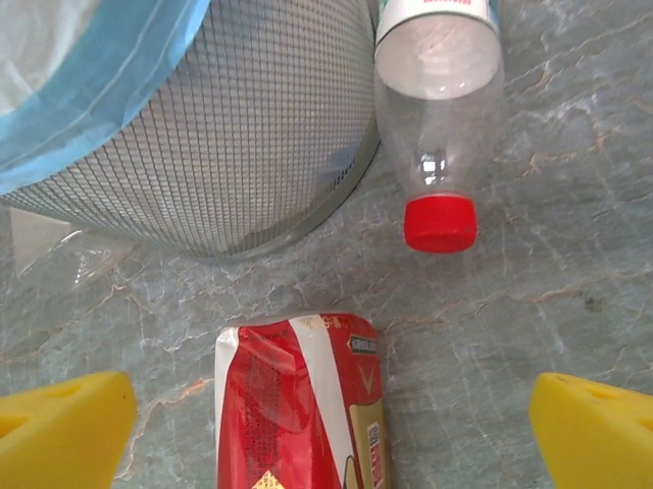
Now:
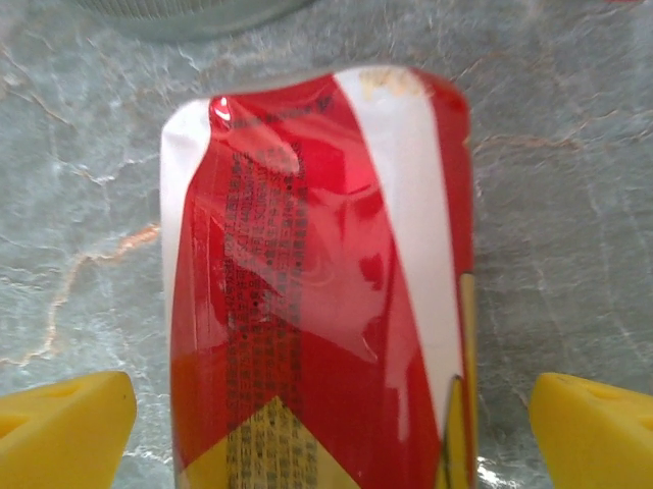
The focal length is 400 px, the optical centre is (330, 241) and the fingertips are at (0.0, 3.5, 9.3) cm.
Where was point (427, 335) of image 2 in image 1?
[332, 438]
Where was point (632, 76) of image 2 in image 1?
[465, 281]
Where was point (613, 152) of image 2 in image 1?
[462, 324]
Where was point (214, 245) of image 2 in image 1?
[240, 396]
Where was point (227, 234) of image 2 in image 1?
[245, 391]
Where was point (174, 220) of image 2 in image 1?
[222, 384]
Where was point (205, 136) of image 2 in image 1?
[236, 343]
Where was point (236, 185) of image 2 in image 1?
[250, 367]
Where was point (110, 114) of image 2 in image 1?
[178, 307]
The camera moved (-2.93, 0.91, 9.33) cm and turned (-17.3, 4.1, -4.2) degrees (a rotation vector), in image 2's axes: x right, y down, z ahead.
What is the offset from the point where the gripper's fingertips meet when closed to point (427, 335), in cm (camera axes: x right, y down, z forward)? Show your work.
Match in image 1: (332, 438)
Lens distortion: small
With the camera's turn undone = (332, 438) rotated by (17.3, -4.1, 4.2) degrees = (295, 303)
Disparity in x = 295 - 427 = -132 px
Pixels from centre = 295 - 330 = -35 px
Depth = (focal length * move right - pixels from centre * move ahead) / disparity = (400 * (-2.93) - (-35) * 9.33) / (-132) = (-1172 - (-326.55)) / (-132) = -845.45 / (-132) = 6.4 cm
Right of the camera = (x - centre x) * depth / focal length = (427 - 330) * 6.4 / 400 = 1.6 cm
Down from the camera = (y - centre y) * depth / focal length = (335 - 241) * 6.4 / 400 = 1.5 cm
From the fingertips = (right, down, depth) - fingertips = (1.6, 1.5, 6.4) - (0.0, 3.5, 9.3) = (1.6, -2.0, -2.9) cm
Is that point where the fingertips would close? no
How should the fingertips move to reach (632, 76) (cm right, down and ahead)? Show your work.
Match in image 1: (465, 281)
Lens distortion: small
With the camera's turn undone = (465, 281) rotated by (17.3, -4.1, 4.2) degrees = (436, 168)
Disparity in x = 436 - 632 = -196 px
Pixels from centre = 436 - 330 = 106 px
Depth = (focal length * move right - pixels from centre * move ahead) / disparity = (400 * (-2.93) - 106 * 9.33) / (-196) = (-1172 - 988.98) / (-196) = -2160.98 / (-196) = 11.0 cm
Right of the camera = (x - centre x) * depth / focal length = (632 - 330) * 11.0 / 400 = 8.3 cm
Down from the camera = (y - centre y) * depth / focal length = (76 - 241) * 11.0 / 400 = -4.5 cm
From the fingertips = (right, down, depth) - fingertips = (8.3, -4.5, 11.0) - (0.0, 3.5, 9.3) = (8.3, -8.0, 1.7) cm
Is that point where the fingertips would close? no
